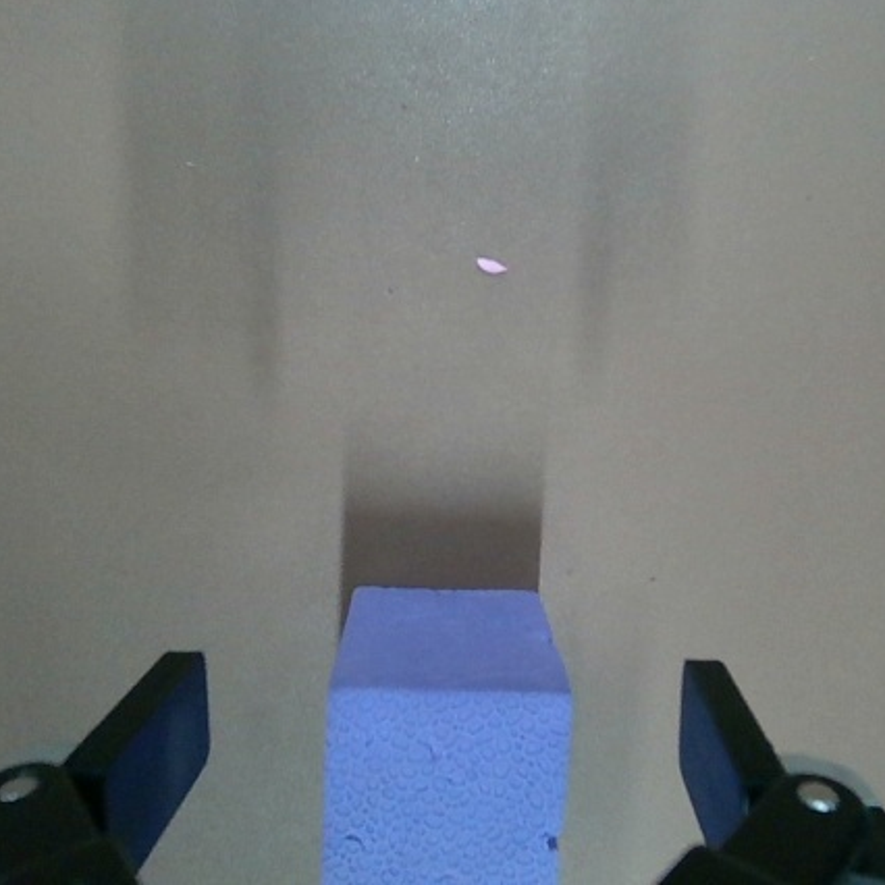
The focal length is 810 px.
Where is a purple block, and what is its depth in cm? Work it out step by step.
Pixel: (451, 703)
Edge pixels: (327, 735), (568, 740)
Span in pixels = sqrt((568 - 327)**2 + (740 - 735)**2) = 241 px
True span ~ 5.8 cm
Depth = focal length * true span / span in pixels = 810 * 5.8 / 241 = 19.5 cm
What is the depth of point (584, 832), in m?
0.270
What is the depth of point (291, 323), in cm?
23.7
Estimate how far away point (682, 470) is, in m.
0.253
